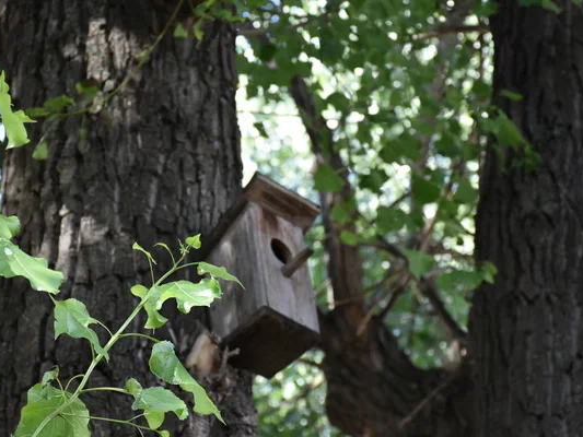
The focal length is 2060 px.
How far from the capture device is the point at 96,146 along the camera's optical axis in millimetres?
5213

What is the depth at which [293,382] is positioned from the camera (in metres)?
16.7

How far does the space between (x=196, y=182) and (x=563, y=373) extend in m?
1.81

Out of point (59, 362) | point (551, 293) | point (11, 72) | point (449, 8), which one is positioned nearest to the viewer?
point (59, 362)

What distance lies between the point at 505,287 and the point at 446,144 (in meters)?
1.18

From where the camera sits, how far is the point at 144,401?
2657 mm

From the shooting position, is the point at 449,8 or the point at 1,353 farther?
the point at 449,8

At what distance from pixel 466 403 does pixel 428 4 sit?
2.81 metres

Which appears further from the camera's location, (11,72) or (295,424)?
(295,424)

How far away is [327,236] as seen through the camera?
11.1m

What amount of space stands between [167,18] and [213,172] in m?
0.55

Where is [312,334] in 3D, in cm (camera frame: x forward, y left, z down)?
(515, -5, 29)

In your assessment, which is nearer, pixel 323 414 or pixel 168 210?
pixel 168 210

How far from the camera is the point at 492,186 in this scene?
7656mm

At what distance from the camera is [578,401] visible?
6433 mm

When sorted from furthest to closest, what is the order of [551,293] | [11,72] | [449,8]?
[449,8], [551,293], [11,72]

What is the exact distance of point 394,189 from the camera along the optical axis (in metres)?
17.6

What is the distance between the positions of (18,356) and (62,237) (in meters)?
0.38

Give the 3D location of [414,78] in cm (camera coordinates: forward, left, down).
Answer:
(855, -51, -58)

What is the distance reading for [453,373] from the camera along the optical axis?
1058 cm

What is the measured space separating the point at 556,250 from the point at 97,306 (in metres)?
2.56

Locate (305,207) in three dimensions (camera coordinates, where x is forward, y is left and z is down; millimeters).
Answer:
(5531, -38, -31)

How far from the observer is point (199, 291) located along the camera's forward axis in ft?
8.68
